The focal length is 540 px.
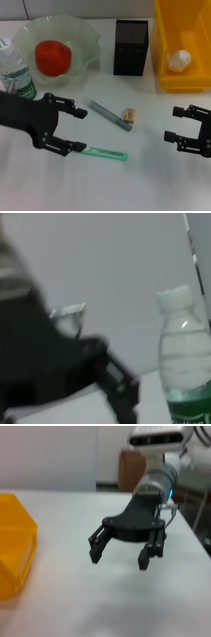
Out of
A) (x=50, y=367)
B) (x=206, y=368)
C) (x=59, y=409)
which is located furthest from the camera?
(x=59, y=409)

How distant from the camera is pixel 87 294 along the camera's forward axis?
3.034 ft

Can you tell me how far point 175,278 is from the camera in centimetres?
97.0

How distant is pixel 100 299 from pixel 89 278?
39 mm

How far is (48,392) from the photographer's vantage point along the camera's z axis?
1.257ft

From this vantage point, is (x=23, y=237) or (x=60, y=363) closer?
(x=60, y=363)

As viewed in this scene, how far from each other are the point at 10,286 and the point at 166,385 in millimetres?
155

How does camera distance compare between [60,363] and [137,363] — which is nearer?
[60,363]

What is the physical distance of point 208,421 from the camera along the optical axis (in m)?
0.458

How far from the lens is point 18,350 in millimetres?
394

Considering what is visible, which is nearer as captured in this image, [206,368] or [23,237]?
[206,368]

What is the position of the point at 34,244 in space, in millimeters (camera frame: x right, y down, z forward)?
(-112, -118, 894)

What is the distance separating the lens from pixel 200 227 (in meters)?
0.932

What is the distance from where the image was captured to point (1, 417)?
15.01 inches

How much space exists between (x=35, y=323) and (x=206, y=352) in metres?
0.149

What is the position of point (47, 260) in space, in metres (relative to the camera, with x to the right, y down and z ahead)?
(-0.093, -0.095, 0.902)

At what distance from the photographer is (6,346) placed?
0.398m

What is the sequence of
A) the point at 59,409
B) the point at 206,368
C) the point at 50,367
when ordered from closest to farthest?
the point at 50,367 < the point at 206,368 < the point at 59,409

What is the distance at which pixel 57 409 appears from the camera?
87.5cm

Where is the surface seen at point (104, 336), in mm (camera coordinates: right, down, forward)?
(-2, 31, 938)

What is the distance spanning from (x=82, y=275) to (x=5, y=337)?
1.720 ft

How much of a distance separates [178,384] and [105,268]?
0.495 metres

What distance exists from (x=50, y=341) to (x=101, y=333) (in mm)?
534
